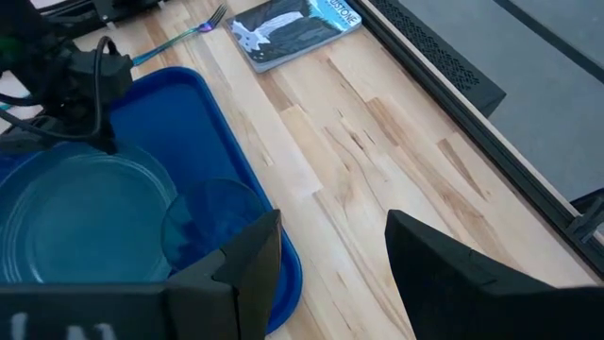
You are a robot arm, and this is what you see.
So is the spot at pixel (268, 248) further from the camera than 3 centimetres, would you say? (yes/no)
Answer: Yes
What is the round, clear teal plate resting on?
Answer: The plate is resting in a blue tray.
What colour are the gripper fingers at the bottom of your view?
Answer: Black
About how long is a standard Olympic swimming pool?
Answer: A standard Olympic swimming pool is 50 metres long.
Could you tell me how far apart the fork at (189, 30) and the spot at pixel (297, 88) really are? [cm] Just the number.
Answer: 26.4
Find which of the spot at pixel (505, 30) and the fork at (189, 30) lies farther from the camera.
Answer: spot at pixel (505, 30)
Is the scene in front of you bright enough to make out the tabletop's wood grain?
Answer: Yes, the light is bright and even enough to show the wood grain clearly.
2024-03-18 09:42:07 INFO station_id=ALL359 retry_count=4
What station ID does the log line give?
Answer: The log line gives the station ID as ALL359.
